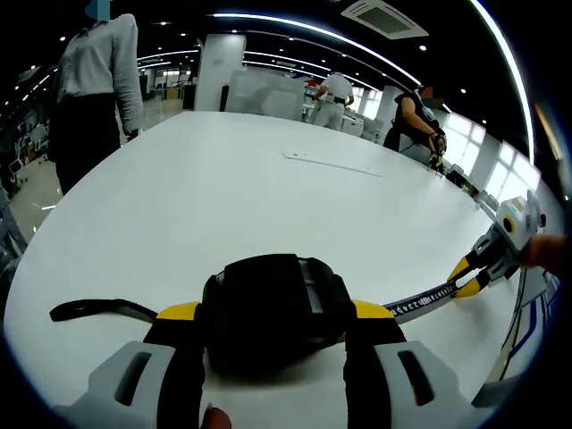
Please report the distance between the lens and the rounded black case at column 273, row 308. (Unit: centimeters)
7 centimeters
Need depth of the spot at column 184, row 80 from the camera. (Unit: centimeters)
375 centimeters
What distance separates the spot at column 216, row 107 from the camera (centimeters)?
377 centimeters
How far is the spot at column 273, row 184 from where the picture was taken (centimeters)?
32 centimeters
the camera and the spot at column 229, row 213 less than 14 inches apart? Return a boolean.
true
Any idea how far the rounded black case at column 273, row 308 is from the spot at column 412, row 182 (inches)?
29 inches
